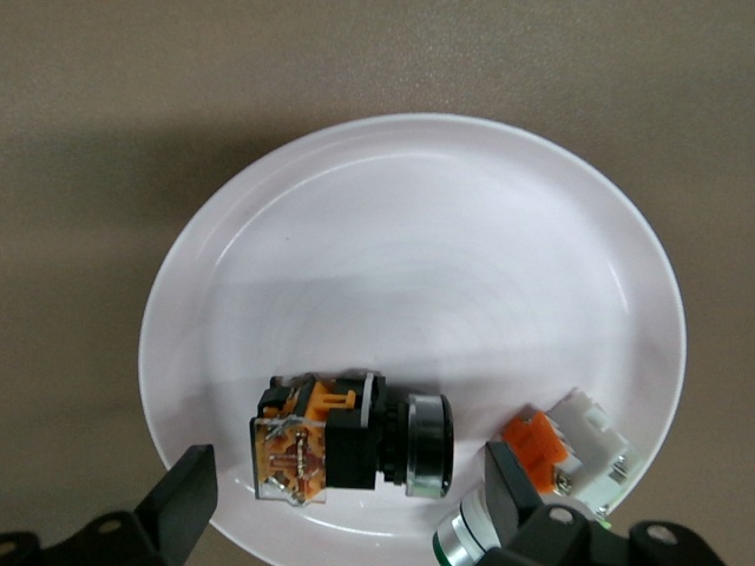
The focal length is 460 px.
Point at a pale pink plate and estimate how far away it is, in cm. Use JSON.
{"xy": [413, 236], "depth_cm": 15.4}
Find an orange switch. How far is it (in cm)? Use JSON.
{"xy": [342, 442], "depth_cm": 14.6}
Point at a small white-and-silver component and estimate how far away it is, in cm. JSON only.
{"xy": [566, 466], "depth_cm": 15.2}
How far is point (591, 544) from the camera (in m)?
0.10
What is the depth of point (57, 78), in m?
0.14
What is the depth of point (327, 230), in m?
0.15
